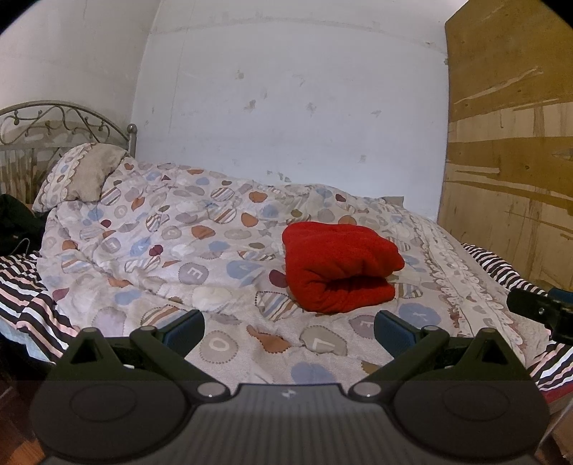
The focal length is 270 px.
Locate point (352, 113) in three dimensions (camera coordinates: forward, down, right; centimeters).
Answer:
(155.1, -88.5, 40.4)

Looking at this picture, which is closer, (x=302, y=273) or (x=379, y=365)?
(x=379, y=365)

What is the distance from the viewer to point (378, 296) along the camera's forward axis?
0.42m

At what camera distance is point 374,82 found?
1473 mm

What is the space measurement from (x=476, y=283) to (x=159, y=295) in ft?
2.17

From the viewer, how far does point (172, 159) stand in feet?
5.60

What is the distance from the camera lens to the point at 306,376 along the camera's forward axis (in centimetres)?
26.9

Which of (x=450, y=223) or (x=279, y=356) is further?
(x=450, y=223)

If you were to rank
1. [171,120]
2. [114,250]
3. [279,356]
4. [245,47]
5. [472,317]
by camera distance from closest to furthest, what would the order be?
1. [279,356]
2. [472,317]
3. [114,250]
4. [245,47]
5. [171,120]

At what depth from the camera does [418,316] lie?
14.95 inches

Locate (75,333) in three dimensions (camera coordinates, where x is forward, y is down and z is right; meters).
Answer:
(0.300, 0.133, -0.339)

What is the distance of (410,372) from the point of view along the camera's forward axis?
67mm

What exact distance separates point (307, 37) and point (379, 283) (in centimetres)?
180.5

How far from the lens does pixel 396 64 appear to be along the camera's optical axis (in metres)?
1.41

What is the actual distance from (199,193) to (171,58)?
1.54 m

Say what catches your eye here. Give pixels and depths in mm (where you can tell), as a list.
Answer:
- patterned quilt [186, 258]: 508 mm
- metal headboard [47, 122]
- plywood board [509, 143]
- red fleece garment [338, 267]: 387 mm
- pillow [84, 174]: 700 mm

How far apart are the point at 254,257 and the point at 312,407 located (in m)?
0.50

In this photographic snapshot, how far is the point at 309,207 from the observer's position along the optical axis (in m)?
0.85
